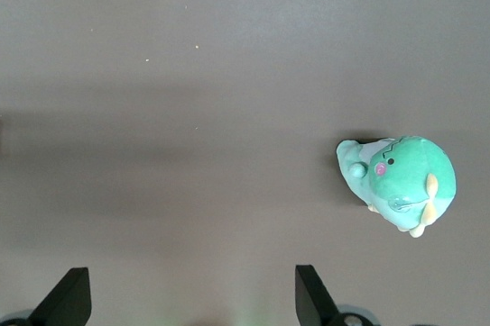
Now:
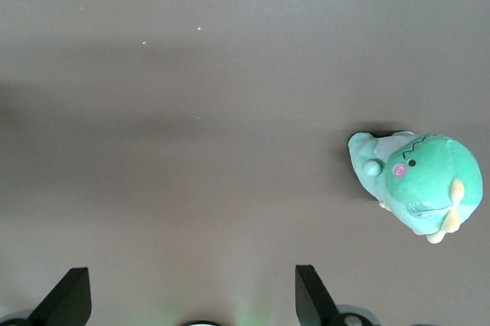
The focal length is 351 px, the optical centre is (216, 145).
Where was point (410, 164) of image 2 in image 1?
[389, 162]
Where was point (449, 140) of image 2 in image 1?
[423, 140]
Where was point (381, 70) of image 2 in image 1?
[363, 82]
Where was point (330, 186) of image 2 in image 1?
[321, 192]
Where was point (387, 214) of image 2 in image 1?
[376, 217]
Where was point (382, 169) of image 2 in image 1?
[366, 171]
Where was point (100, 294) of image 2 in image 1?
[102, 303]
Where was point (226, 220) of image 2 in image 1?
[224, 226]
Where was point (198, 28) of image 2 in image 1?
[196, 46]
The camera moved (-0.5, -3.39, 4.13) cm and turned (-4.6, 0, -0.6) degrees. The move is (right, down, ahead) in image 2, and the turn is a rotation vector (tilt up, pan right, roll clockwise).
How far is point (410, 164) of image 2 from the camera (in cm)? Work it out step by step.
Match in image 1: (389, 162)
Lens distortion: small
Corrected for the turn = (389, 162) rotated by (4.6, 0, 0.6) degrees = (389, 136)
Parallax in y = 136 - 164 = -28 px
Pixels from centre = 136 - 145 = -9 px
Depth = (focal length · move down - pixels from centre · move ahead) / parallax = (351 · (-3.39) - (-9) · 4.13) / (-28) = (-1189.89 - (-37.17)) / (-28) = -1152.72 / (-28) = 41.2 cm
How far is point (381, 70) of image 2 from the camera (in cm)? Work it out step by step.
Match in image 1: (363, 82)
Lens distortion: small
Corrected for the turn = (363, 82) rotated by (4.6, 0, 0.6) degrees = (366, 54)
Parallax in y = 54 - 70 = -16 px
Pixels from centre = 54 - 145 = -91 px
Depth = (focal length · move down - pixels from centre · move ahead) / parallax = (351 · (-3.39) - (-91) · 4.13) / (-16) = (-1189.89 - (-375.83)) / (-16) = -814.06 / (-16) = 50.9 cm
